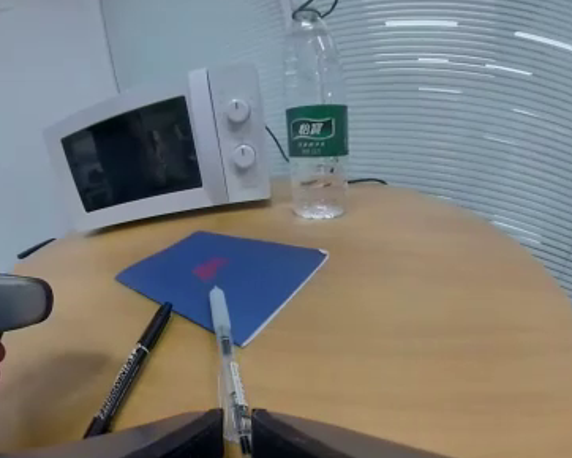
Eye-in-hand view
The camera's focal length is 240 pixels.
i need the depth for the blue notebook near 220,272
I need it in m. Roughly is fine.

Approximately 0.23 meters.

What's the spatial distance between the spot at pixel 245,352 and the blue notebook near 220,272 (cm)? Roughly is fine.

Approximately 11 centimeters.

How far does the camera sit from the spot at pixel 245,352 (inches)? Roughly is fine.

Approximately 5 inches.

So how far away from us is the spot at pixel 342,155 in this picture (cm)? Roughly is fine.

Approximately 35 centimeters.

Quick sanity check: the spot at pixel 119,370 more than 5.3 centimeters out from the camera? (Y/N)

Y.

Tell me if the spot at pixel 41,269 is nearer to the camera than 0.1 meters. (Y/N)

N.

